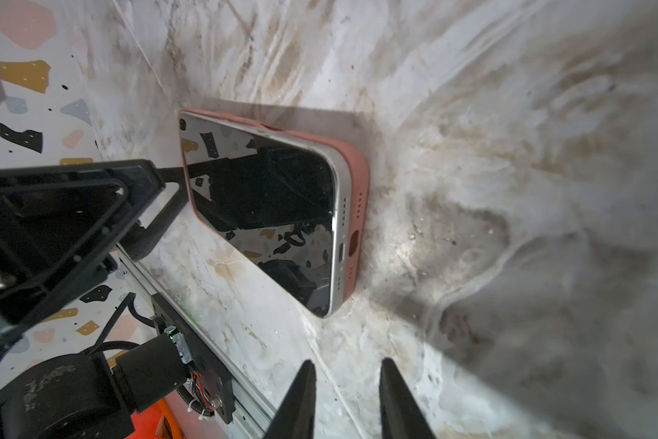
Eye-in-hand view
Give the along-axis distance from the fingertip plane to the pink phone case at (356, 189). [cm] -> 2.9
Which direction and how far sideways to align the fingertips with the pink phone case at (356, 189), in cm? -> right 0.4
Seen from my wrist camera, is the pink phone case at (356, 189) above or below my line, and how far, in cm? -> up 5.6
